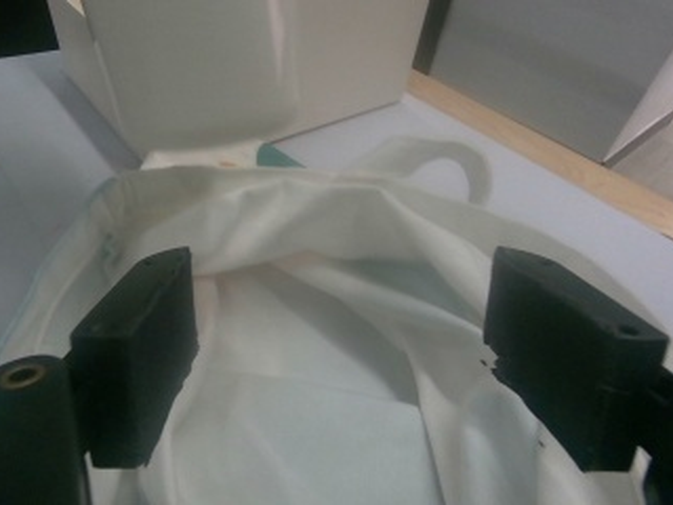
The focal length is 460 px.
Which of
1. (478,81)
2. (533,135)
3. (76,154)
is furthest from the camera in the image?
(478,81)

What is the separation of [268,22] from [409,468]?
289 mm

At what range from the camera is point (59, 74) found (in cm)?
43.5

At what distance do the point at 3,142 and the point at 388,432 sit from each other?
0.368 metres

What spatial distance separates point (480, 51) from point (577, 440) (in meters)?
1.934

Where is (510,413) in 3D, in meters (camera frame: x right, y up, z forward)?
(0.068, -0.064, 0.186)

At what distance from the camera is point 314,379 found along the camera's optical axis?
0.777ft

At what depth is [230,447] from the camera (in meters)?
0.201

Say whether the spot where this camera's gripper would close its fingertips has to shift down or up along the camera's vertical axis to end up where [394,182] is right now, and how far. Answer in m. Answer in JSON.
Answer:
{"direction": "up", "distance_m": 0.043}

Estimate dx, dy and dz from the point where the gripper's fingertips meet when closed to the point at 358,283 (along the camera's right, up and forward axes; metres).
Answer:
(0.011, -0.010, 0.129)

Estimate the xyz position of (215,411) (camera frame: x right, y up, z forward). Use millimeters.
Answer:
(-57, -75, 212)

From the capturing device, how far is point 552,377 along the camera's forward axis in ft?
0.272

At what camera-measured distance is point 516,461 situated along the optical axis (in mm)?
177

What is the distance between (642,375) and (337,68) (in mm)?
369

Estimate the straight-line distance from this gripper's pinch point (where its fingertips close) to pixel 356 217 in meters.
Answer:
0.120

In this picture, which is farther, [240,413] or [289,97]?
[289,97]

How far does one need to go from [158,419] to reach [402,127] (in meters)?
0.417

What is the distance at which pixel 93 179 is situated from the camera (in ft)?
1.096

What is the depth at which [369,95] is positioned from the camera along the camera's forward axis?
446 mm

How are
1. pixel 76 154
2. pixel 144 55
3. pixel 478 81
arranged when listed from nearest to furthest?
pixel 144 55 < pixel 76 154 < pixel 478 81

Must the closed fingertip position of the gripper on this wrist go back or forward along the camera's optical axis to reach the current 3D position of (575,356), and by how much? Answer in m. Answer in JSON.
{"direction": "back", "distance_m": 0.035}

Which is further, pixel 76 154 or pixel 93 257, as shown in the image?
pixel 76 154

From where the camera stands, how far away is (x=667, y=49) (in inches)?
55.36

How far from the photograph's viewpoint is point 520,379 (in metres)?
0.091

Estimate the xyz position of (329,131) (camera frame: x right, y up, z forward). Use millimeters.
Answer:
(-8, 113, 428)

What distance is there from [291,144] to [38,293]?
0.273 metres

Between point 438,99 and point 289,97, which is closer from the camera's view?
point 289,97
